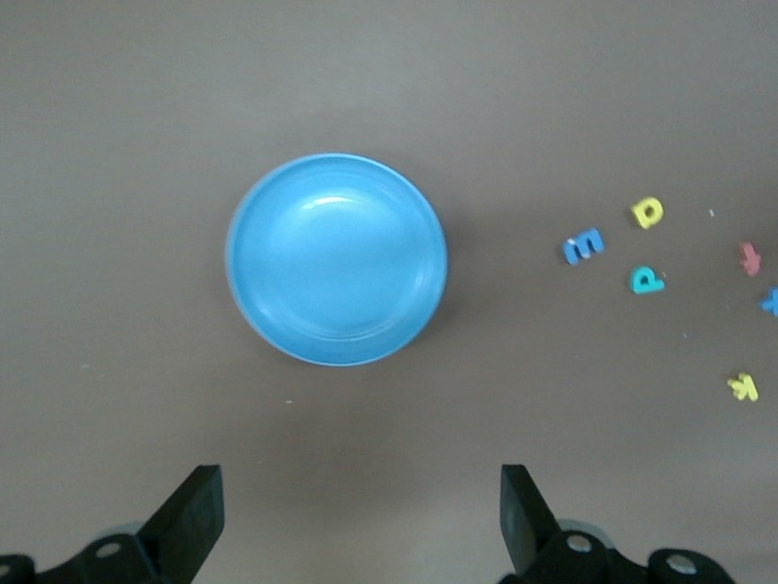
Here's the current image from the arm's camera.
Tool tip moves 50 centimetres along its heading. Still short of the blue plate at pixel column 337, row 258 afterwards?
No.
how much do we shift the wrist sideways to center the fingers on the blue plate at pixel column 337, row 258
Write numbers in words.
Left four centimetres.
